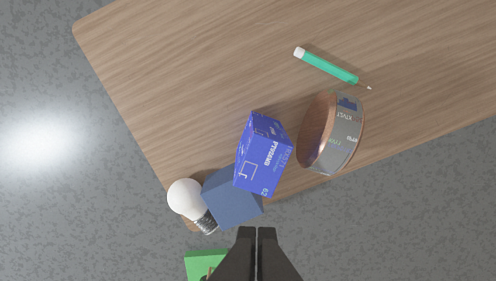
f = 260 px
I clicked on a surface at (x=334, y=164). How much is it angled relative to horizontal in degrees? 29°.
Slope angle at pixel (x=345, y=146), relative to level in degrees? 0°.
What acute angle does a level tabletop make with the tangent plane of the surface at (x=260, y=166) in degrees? 0°.
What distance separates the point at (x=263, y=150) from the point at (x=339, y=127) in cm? 7 centimeters.
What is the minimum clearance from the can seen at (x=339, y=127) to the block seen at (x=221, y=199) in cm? 6 centimeters.
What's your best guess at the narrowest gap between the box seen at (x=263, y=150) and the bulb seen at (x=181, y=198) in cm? 6 centimeters.
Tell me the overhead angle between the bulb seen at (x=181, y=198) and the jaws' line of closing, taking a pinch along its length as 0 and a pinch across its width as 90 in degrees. 55°.
